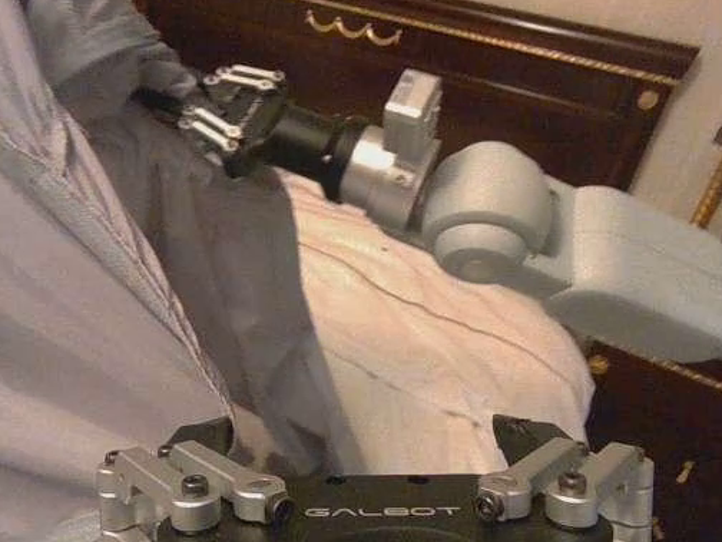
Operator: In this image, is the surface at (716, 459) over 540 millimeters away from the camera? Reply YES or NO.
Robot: YES
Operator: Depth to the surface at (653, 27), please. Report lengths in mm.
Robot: 1384 millimeters
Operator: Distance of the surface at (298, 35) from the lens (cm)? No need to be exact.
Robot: 169 centimeters
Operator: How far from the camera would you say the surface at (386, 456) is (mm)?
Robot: 672 millimeters
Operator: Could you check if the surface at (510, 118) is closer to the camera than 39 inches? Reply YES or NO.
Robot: NO
